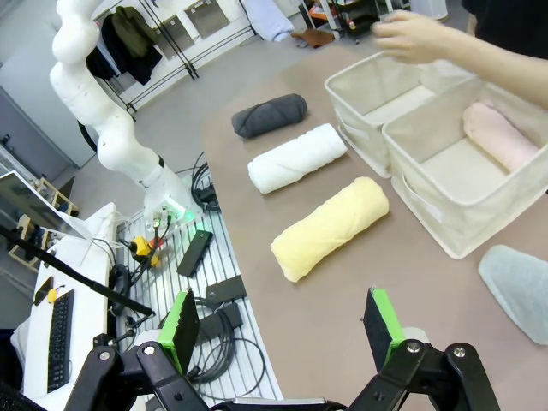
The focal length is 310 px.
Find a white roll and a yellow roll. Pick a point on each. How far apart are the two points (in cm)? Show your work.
White roll: at (282, 166), depth ≈ 65.9 cm
Yellow roll: at (360, 203), depth ≈ 51.3 cm
Gap in the image plane ≈ 15.3 cm
Depth gap = 65.9 - 51.3 = 14.6 cm
Straight-line distance = √(gap in the image plane² + depth gap²) = √(15.3² + 14.6²) = 21.1 cm
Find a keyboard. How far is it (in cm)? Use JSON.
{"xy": [62, 318], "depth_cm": 89.5}
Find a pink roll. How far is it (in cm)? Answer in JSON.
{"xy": [488, 128], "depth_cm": 47.5}
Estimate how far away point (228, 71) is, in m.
3.473
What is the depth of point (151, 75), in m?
3.829
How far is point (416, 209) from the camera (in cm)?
50.8
